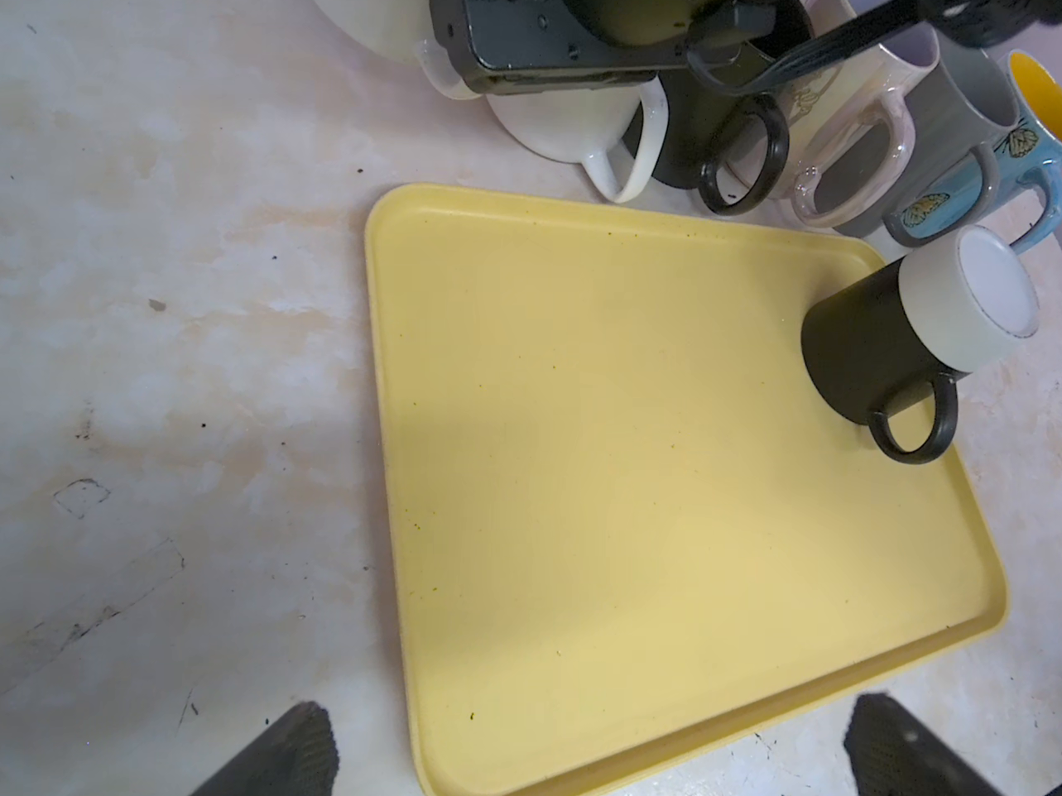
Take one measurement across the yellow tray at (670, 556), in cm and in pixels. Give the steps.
True size ≈ 27.9 cm
Edges: (523, 196), (735, 736)
Size in pixels = √((735 − 523)² + (736 − 196)²) = 580 px
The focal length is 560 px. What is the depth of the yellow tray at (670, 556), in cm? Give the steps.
Distance from the camera = focal length × true size / size in pixels = 560 × 27.9 / 580 = 26.9 cm
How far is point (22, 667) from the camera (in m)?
0.18
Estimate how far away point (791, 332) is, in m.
0.37
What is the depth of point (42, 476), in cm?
19.3
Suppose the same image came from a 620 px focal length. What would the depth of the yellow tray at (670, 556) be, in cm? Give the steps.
Distance from the camera = focal length × true size / size in pixels = 620 × 27.9 / 580 = 29.8 cm
